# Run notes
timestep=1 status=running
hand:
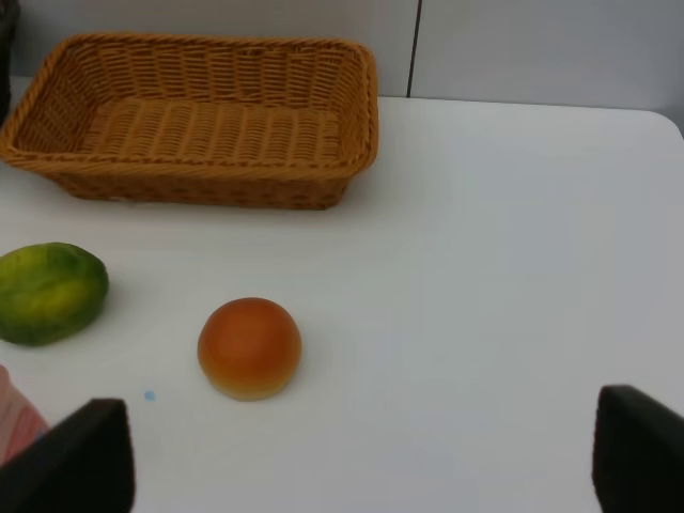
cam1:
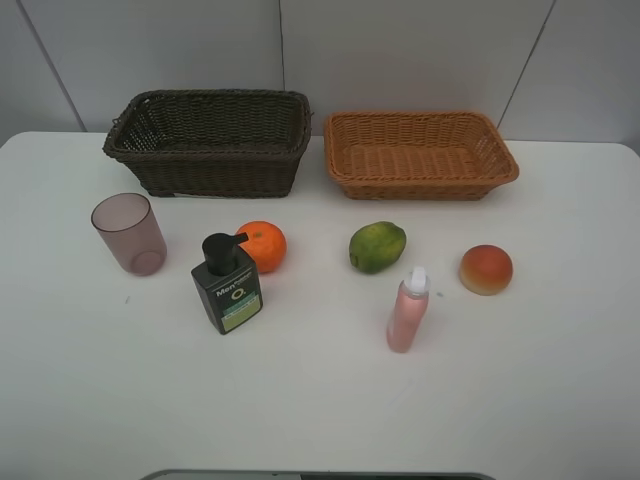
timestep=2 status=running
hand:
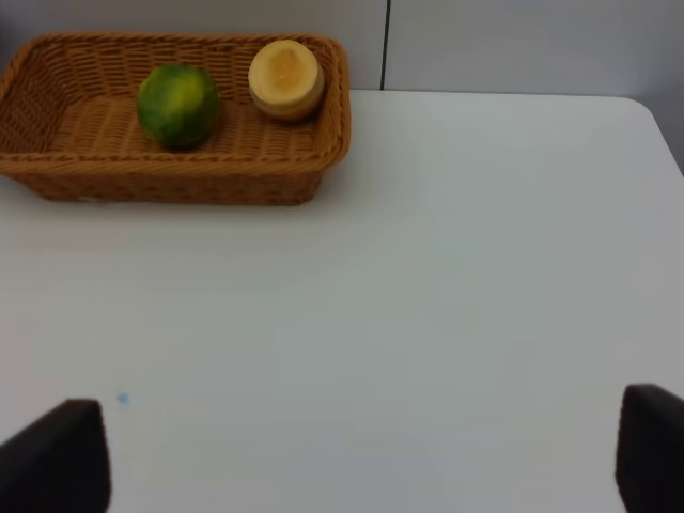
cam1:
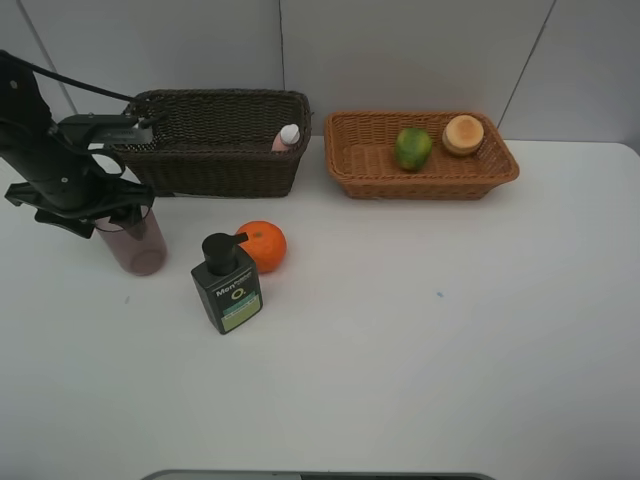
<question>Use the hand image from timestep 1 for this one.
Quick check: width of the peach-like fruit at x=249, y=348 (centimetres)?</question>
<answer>6.4 centimeters</answer>
